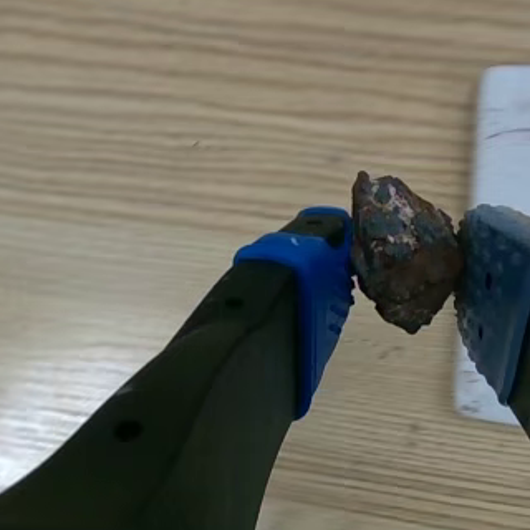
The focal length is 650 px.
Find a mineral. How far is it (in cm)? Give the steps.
Pixel: (403, 252)
Opposite edges: (406, 186), (406, 332)
Size in pixels = 332 - 186 = 146 px
Physical size ≈ 3.0 cm
Distance from the camera = focal length · physical size / size in pixels = 650 · 3.0 / 146 = 13.4 cm
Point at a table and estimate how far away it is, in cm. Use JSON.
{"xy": [65, 50], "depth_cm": 21.5}
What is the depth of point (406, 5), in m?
0.191
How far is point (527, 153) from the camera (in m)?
0.175
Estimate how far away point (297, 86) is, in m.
0.200
